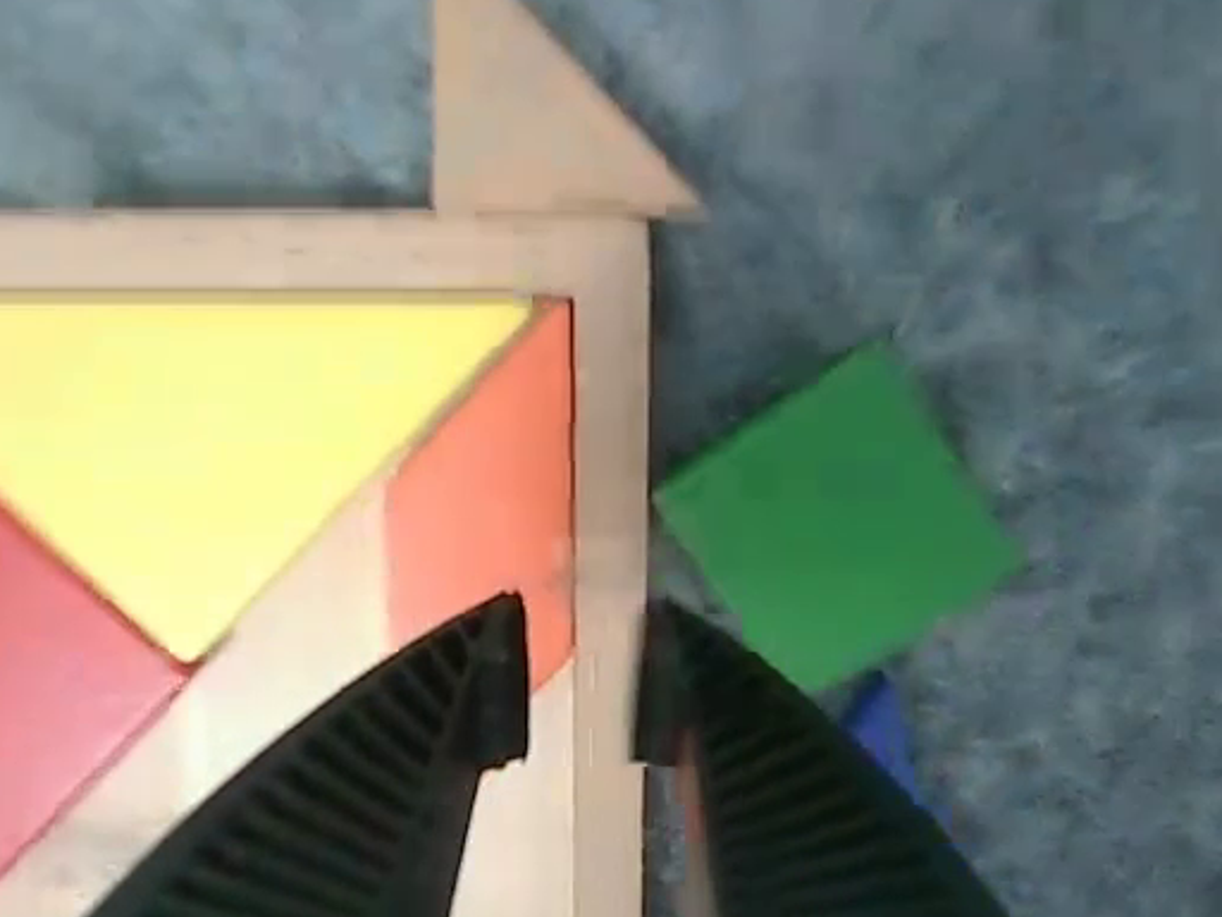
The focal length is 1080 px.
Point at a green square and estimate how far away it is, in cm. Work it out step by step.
Position in the image: (831, 514)
Edges: (719, 606), (953, 449)
Apparent size = sqrt((953 - 719)^2 + (606 - 449)^2) = 282 px
Actual size: about 3.7 cm
Depth = focal length * actual size / apparent size = 1080 * 3.7 / 282 = 14.2 cm
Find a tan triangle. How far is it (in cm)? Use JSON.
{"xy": [521, 125], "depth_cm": 14.2}
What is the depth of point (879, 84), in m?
0.140
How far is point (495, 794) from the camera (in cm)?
16.0
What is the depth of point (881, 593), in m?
0.144
